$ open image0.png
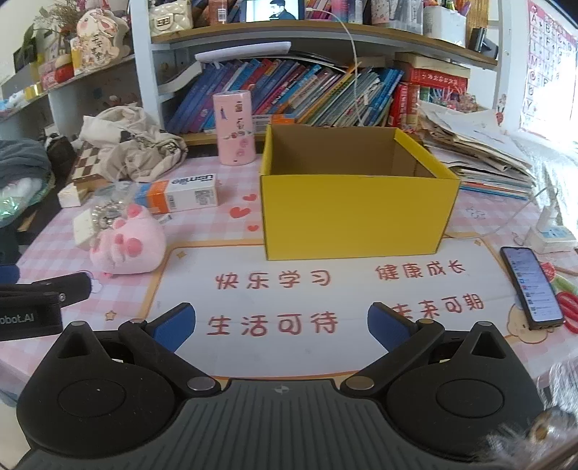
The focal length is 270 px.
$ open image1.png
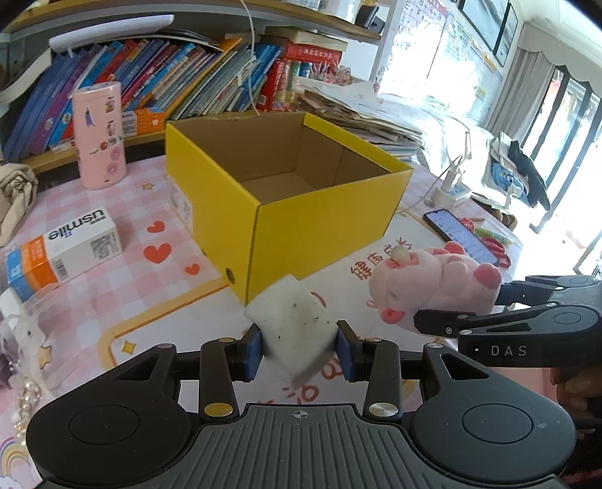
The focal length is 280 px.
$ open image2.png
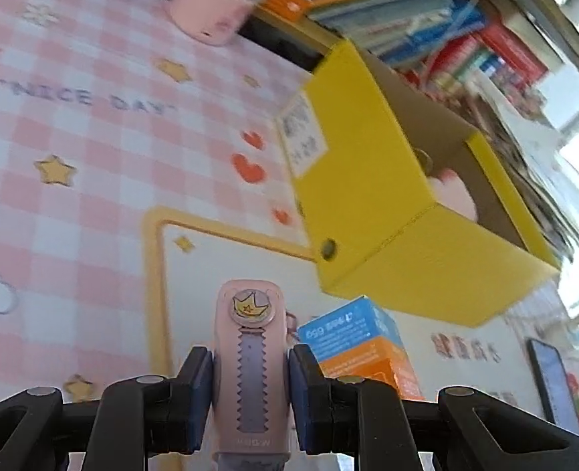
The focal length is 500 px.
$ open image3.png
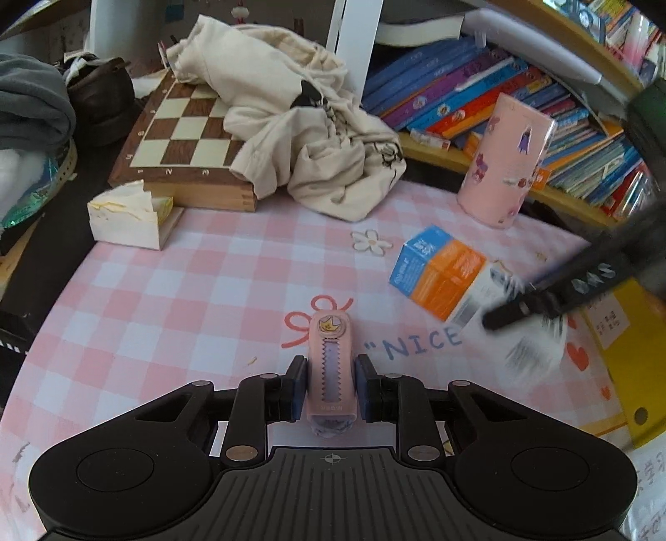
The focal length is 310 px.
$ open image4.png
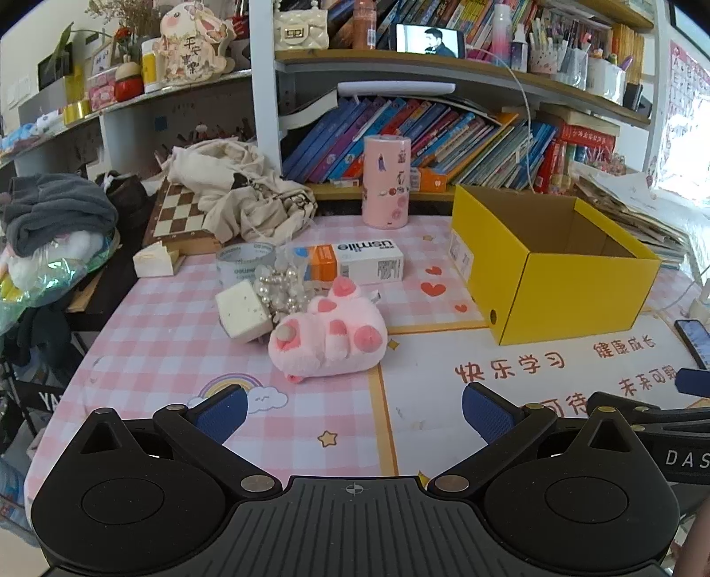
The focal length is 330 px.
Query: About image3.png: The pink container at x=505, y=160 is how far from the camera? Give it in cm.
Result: 30.0cm.
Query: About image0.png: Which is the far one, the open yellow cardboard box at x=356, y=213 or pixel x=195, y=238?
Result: Pixel x=195, y=238.
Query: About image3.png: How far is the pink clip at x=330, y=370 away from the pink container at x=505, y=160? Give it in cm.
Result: 31.7cm.
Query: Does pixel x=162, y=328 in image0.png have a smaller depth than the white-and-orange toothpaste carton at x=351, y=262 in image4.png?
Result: Yes.
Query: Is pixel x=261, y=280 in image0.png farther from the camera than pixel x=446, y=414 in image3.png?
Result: Yes.
